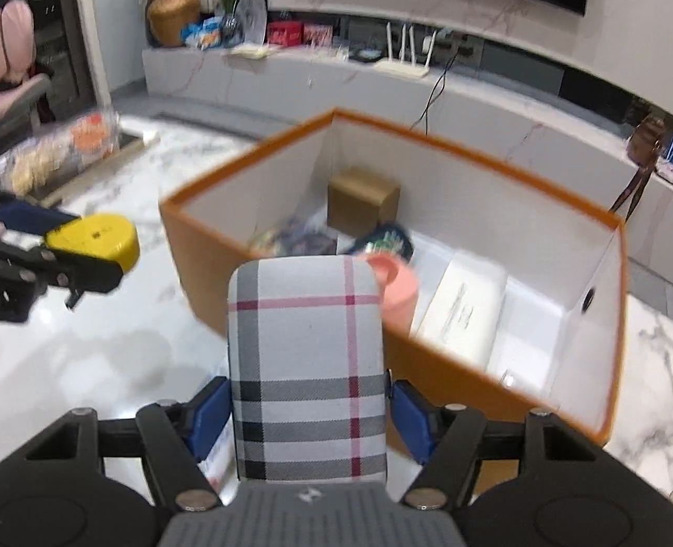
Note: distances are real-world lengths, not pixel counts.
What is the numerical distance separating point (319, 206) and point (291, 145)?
0.099 meters

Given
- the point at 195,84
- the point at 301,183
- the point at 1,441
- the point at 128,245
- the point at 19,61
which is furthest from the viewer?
the point at 195,84

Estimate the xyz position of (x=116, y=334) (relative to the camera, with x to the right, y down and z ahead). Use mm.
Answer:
(-189, 51, 296)

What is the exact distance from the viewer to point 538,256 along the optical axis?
320 mm

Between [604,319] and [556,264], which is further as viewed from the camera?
[556,264]

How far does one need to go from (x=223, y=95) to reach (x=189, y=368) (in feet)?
5.835

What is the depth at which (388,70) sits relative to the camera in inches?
48.88

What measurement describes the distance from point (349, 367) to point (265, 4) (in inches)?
77.69

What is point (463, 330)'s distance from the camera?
27.7 cm

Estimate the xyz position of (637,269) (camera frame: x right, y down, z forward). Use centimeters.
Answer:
(100.5, -2.9, 101.5)

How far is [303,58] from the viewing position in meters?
1.388

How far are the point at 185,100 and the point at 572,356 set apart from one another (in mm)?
2174

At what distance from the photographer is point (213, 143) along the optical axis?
0.562 metres

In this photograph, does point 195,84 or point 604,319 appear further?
point 195,84

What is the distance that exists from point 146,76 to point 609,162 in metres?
2.391

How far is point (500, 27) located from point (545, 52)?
0.182 m

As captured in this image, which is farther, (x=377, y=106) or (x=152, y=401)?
(x=377, y=106)

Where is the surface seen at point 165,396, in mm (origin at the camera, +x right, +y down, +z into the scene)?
(-125, 90, 258)

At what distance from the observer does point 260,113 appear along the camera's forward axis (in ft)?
5.462

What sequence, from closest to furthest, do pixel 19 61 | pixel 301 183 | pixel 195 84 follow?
pixel 301 183
pixel 19 61
pixel 195 84

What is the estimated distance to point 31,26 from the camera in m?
1.034

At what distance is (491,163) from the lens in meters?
0.302

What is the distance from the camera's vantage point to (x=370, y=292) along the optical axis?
0.128 meters
